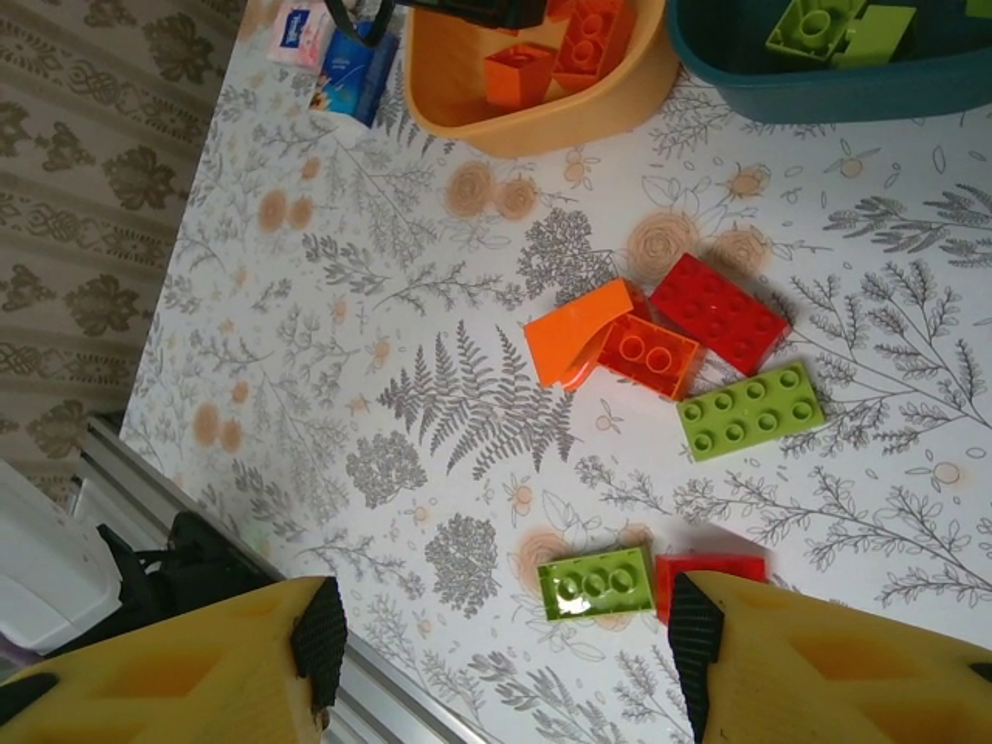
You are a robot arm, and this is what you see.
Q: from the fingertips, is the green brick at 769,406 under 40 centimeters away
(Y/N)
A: Y
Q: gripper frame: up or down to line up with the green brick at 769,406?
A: To aim directly at the green brick at 769,406, the end effector must shift, in its own frame, down.
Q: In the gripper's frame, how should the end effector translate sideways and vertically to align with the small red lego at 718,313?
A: The sideways and vertical offset from the gripper's axis to the small red lego at 718,313 is 10.8 centimeters right and 2.9 centimeters down.
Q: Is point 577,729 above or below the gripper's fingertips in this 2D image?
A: In the 2D image, point 577,729 is below the gripper's fingertips.
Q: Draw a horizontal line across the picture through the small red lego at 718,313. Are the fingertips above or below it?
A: The fingertips appear below the small red lego at 718,313 in the picture.
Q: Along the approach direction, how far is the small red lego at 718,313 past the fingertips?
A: The small red lego at 718,313: 21.2 centimeters.
